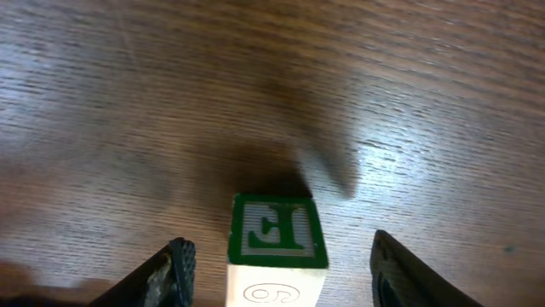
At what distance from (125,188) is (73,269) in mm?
61

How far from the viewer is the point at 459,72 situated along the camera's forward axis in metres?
0.080

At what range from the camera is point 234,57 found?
7.6 cm

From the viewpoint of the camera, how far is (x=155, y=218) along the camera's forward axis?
0.110 meters

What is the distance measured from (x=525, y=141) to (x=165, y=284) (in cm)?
12.4

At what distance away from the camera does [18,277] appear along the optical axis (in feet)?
0.419

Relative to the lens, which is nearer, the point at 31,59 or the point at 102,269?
the point at 31,59

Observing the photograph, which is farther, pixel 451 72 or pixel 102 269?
pixel 102 269

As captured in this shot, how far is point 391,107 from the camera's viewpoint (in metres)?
0.086

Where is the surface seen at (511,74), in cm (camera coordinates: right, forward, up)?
(7.1, 8.1, 2.4)

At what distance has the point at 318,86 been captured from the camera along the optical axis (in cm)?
8.2

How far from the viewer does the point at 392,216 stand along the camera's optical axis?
0.112 m

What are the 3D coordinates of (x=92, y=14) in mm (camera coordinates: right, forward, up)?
(-46, 70, 35)

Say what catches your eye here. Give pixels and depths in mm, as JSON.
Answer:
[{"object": "cube", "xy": [278, 234], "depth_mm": 87}]

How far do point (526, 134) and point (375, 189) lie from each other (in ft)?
0.171

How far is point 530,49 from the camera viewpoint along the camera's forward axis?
77 mm

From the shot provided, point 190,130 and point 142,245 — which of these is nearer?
point 190,130

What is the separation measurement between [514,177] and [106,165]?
14.9cm
